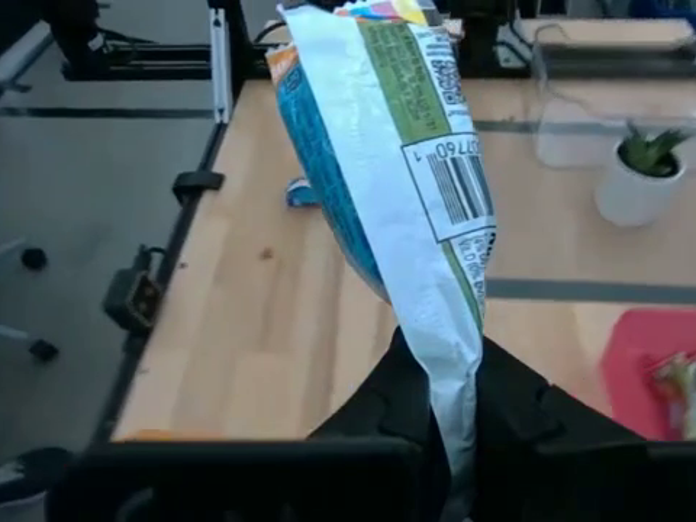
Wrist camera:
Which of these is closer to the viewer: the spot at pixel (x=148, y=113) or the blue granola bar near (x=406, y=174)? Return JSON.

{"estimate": "blue granola bar near (x=406, y=174)"}

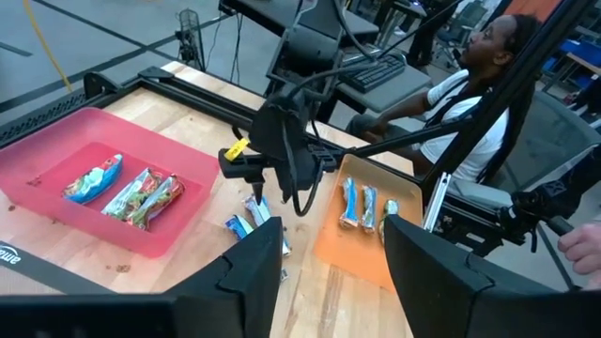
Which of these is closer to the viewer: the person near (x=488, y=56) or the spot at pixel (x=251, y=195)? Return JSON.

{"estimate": "spot at pixel (x=251, y=195)"}

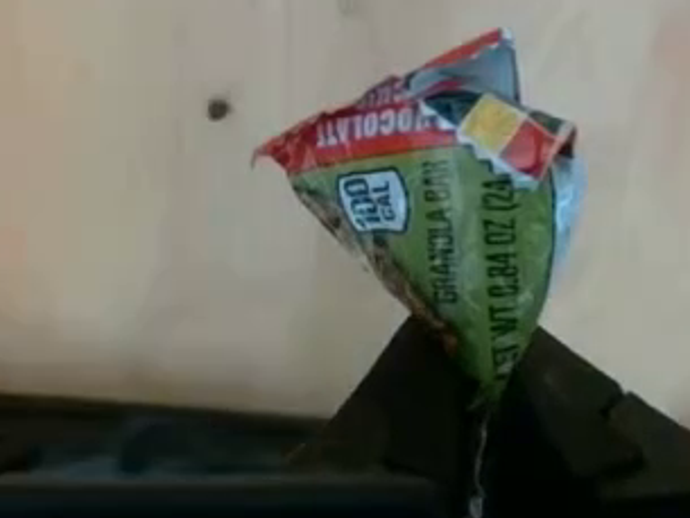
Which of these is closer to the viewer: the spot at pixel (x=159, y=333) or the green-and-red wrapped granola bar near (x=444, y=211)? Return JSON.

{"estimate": "green-and-red wrapped granola bar near (x=444, y=211)"}

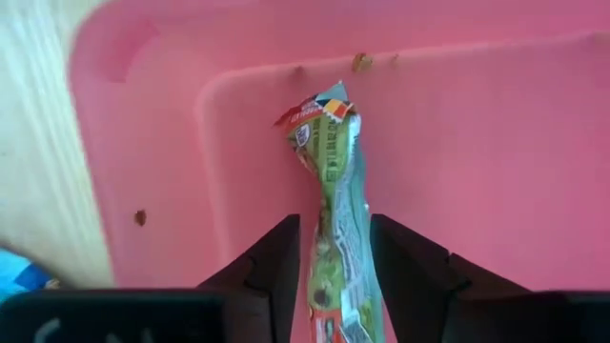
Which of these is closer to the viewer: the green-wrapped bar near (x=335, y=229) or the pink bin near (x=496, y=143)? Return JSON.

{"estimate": "green-wrapped bar"}

